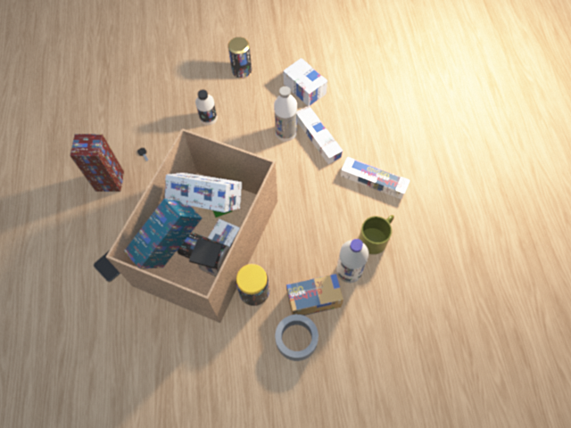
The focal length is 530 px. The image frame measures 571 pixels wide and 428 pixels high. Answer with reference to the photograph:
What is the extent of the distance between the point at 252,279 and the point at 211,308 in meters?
0.123

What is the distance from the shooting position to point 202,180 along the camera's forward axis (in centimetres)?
124.9

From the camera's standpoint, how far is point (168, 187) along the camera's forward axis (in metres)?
1.297

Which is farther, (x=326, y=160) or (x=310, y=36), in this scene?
(x=310, y=36)

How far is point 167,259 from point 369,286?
529 mm

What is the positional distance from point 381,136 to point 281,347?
0.707m

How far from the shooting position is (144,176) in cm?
155.1

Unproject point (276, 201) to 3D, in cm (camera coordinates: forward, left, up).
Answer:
(149.2, 2.7, 3.4)

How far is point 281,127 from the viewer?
153.8 centimetres

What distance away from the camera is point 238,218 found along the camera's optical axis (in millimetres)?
1485

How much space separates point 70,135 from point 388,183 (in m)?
0.968

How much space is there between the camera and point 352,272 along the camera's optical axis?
132.7 cm

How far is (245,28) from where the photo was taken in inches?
70.72

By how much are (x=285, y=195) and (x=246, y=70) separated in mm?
447

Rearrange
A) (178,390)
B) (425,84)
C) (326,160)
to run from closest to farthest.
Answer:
(178,390), (326,160), (425,84)

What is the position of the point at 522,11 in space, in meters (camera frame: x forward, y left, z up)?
(1.812, -0.810, 0.694)

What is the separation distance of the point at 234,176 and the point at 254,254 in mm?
224

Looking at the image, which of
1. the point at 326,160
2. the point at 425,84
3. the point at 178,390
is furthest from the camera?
the point at 425,84

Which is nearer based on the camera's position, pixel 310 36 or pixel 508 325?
pixel 508 325

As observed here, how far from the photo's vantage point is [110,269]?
142.0 cm

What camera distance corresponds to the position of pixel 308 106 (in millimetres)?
1604

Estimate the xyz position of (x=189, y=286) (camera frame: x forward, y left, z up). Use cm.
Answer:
(140.2, 25.4, -19.3)
